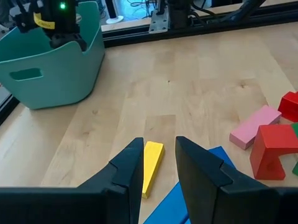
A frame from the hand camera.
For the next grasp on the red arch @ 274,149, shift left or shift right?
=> Right.
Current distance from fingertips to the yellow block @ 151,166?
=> 14.9 cm.
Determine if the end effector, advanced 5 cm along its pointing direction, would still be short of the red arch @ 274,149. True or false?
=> True.
